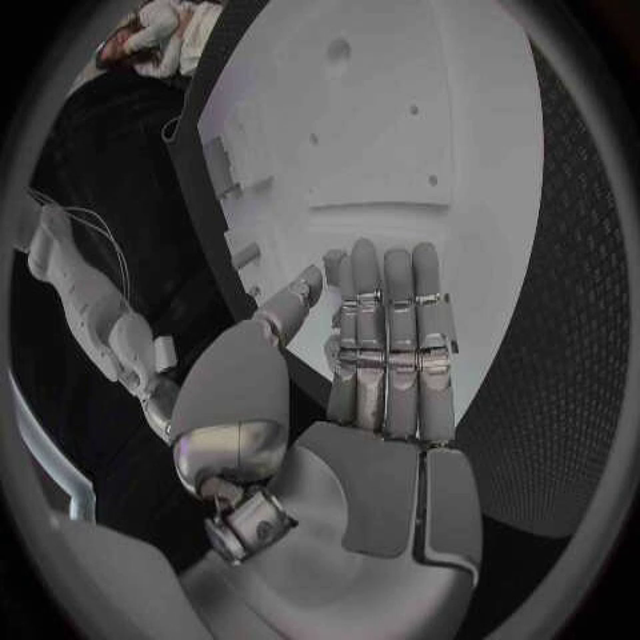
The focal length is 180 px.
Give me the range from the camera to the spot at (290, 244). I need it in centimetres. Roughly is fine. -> 19 cm.
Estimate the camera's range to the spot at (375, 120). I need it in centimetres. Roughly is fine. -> 8 cm.
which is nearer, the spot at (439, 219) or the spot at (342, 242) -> The spot at (439, 219).
